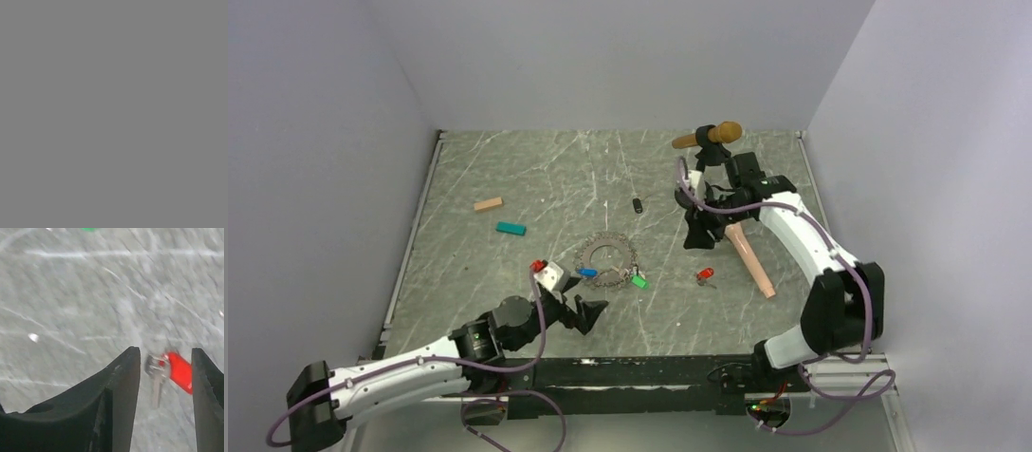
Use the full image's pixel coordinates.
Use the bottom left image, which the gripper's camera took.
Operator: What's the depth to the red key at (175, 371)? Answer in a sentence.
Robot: It's about 10.3 inches away.
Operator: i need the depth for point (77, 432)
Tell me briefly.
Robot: 2.6 inches from the camera.
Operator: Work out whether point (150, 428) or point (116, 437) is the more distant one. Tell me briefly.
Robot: Farther: point (150, 428)
